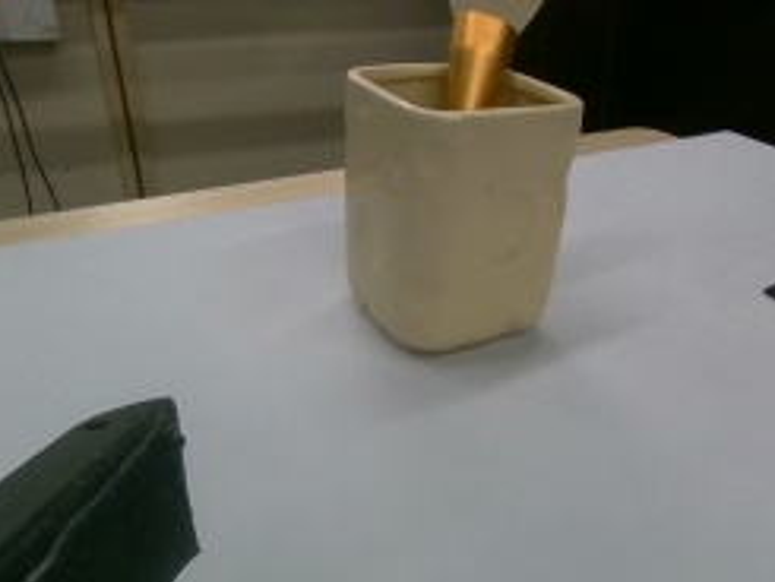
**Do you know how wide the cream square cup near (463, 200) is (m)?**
0.094 m

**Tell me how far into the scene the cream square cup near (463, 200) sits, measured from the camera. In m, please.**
0.265 m

